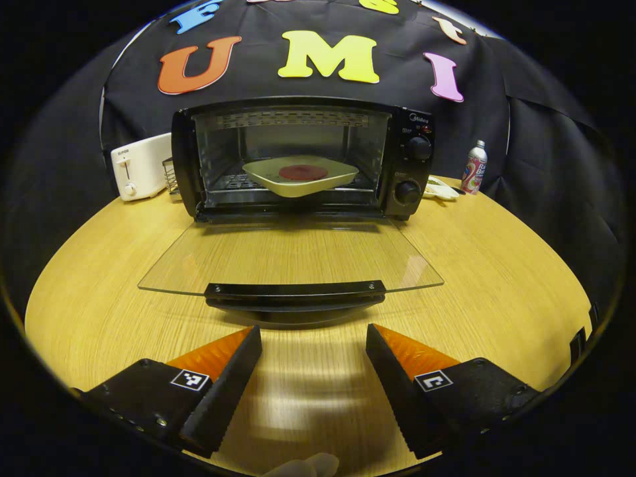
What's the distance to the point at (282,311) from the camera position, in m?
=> 0.142m.
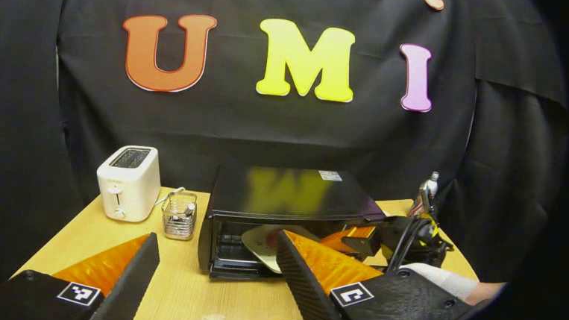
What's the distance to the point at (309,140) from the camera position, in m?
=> 0.768m.
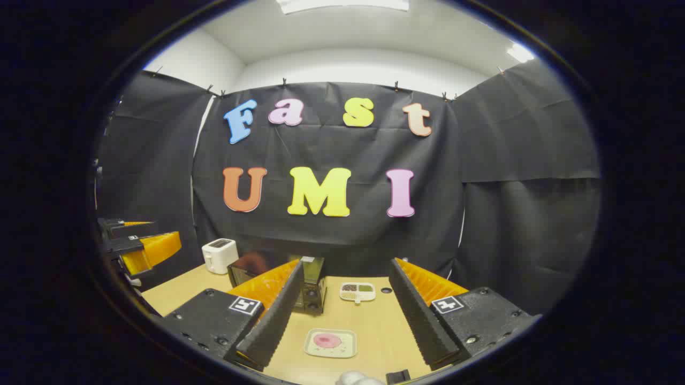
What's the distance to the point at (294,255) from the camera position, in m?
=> 0.662m.
